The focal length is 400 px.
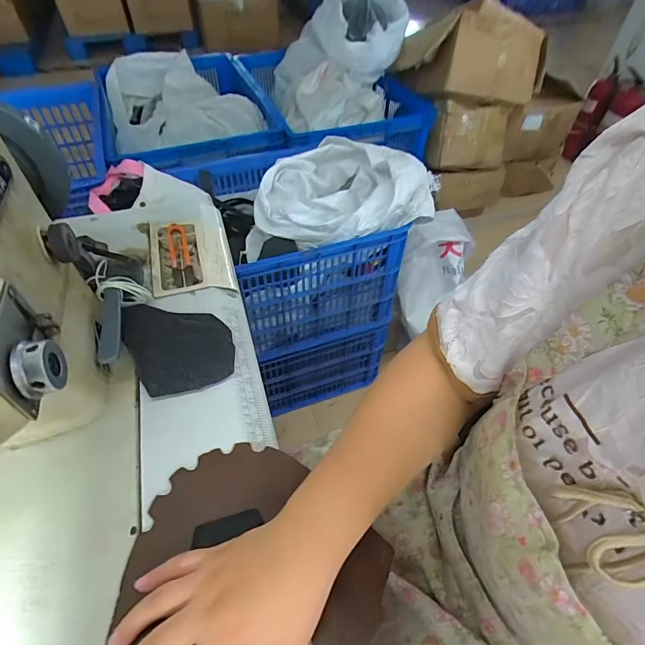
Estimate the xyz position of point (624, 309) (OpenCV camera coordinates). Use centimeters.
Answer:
(15.3, -0.7, 20.4)

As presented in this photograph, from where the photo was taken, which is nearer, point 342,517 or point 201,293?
point 342,517

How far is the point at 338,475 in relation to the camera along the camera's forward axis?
30.5cm

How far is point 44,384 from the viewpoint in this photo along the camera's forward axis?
0.847 ft

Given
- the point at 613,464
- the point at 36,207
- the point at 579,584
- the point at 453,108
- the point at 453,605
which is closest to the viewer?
the point at 613,464

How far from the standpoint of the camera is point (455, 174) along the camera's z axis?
154.6 cm

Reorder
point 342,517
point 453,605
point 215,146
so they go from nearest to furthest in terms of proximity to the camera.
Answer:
1. point 342,517
2. point 453,605
3. point 215,146

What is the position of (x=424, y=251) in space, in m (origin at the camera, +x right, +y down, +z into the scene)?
(0.263, -0.182, 1.032)

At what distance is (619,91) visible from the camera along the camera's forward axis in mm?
1716

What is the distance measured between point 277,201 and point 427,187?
0.305 m

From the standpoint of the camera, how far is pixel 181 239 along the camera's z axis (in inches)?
22.20

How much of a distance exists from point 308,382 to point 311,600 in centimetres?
82.2

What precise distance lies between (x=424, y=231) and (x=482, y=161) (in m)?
0.803

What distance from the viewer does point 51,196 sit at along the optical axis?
16.12 inches

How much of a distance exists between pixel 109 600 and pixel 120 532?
4.6 centimetres

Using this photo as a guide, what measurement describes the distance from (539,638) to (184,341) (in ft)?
1.261

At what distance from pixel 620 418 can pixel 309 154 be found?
796 millimetres

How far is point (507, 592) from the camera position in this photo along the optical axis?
11.38 inches

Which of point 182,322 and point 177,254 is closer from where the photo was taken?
point 182,322

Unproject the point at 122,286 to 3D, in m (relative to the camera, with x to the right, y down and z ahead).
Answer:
(-0.220, -0.040, 0.443)

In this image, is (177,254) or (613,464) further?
(177,254)

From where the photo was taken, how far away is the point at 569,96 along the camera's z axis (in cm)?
156.0

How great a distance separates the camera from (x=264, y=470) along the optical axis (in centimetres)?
35.9
